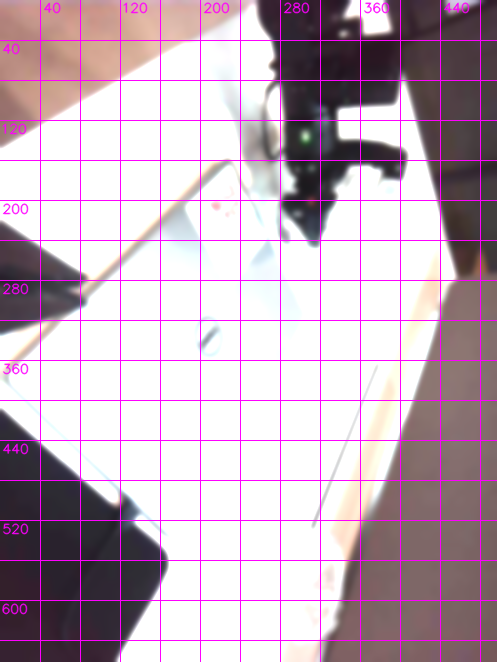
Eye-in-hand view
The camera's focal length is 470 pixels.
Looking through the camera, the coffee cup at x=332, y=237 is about 55 centimetres away.
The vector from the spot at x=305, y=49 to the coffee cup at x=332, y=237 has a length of 19 centimetres.
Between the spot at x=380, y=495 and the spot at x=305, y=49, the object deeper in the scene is the spot at x=380, y=495.
